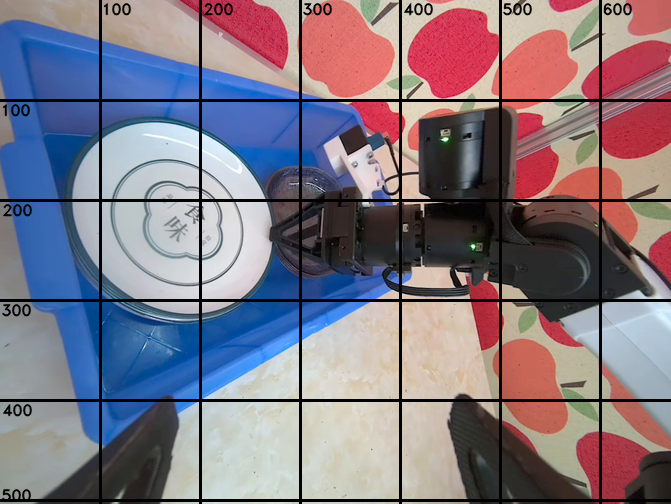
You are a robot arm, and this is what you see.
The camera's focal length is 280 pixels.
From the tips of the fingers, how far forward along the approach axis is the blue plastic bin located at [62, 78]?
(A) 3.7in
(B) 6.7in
B
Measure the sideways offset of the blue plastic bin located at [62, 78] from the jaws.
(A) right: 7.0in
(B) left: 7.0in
B
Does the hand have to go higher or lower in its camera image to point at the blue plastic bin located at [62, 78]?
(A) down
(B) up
B
